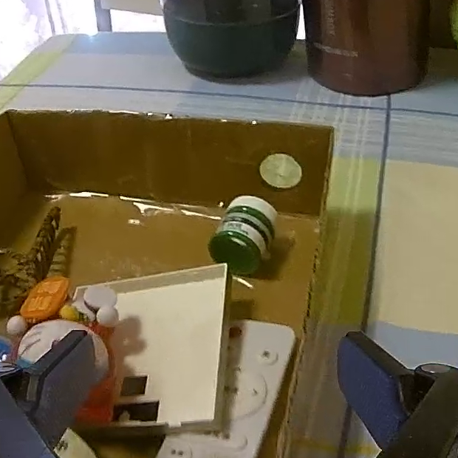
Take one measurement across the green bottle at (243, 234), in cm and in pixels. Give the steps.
Actual size ≈ 3.0 cm
Edge pixels: (219, 222), (270, 247)
Apparent size = √((270 − 219)² + (247 − 222)²) = 57 px
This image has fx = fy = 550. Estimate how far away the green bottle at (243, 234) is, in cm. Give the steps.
Distance from the camera = focal length × actual size / apparent size = 550 × 3.0 / 57 = 28.9 cm
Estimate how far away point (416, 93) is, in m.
0.440
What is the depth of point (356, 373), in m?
0.112
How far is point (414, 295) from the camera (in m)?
0.276
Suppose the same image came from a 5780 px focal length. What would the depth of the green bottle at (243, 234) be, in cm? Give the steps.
Distance from the camera = focal length × actual size / apparent size = 5780 × 3.0 / 57 = 304.2 cm
